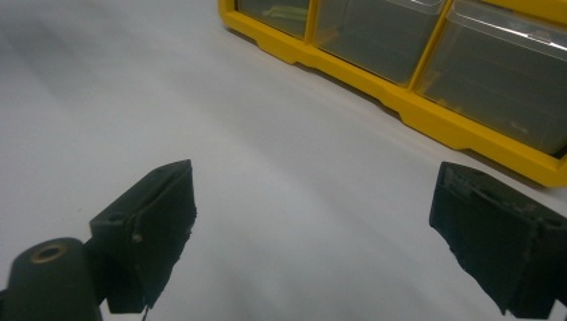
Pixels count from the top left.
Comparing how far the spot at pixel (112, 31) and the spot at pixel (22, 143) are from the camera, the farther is the spot at pixel (112, 31).
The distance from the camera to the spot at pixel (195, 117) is 0.253 m.
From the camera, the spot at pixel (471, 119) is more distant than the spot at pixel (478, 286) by 0.074 m.
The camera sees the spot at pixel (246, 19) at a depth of 0.348 m.
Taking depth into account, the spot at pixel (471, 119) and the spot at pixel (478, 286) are 0.137 m apart.
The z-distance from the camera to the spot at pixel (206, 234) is 0.176 m.
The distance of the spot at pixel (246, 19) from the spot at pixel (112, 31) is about 0.166 m.
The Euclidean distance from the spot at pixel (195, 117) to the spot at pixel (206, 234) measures 0.117 m.
